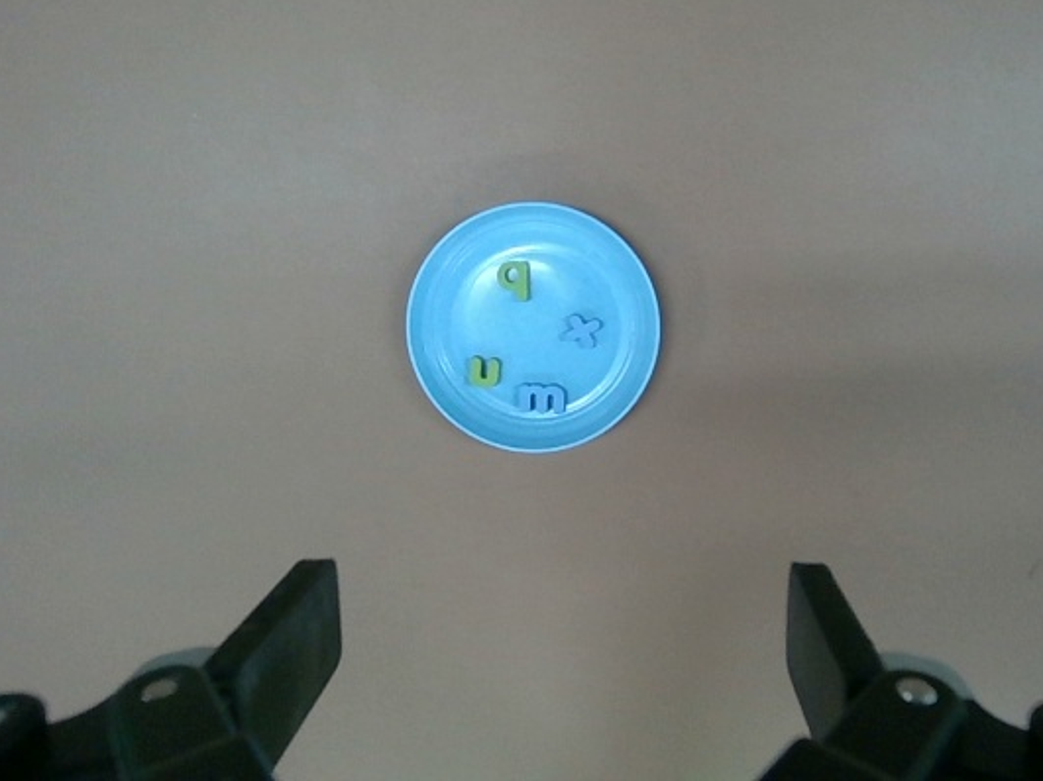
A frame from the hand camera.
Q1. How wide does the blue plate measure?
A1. ~19.9 cm

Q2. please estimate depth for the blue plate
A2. ~61.7 cm

